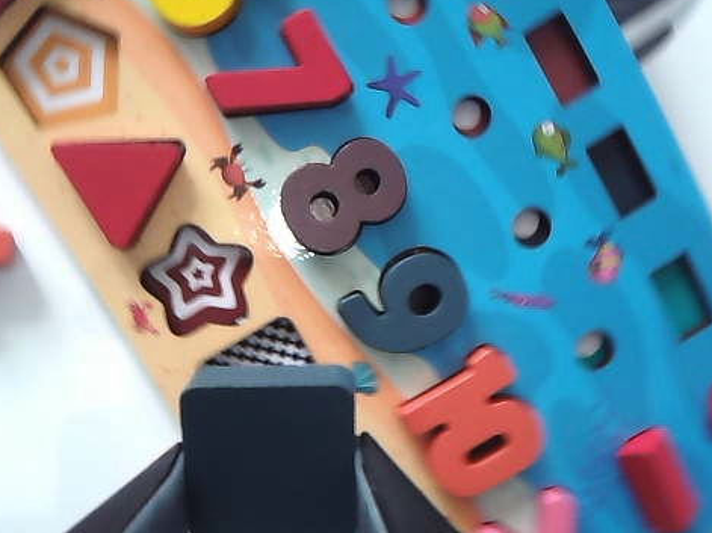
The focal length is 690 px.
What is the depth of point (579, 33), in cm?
20.5
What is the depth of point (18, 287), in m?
0.222
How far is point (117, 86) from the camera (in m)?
0.218
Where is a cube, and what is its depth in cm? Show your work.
Pixel: (269, 432)
Opposite edges: (183, 456), (353, 452)
Size in the image = √((353 - 183)² + (456 - 452)²) = 170 px
Actual size ≈ 2.8 cm
Depth = focal length × actual size / size in the image = 690 × 2.8 / 170 = 11.4 cm
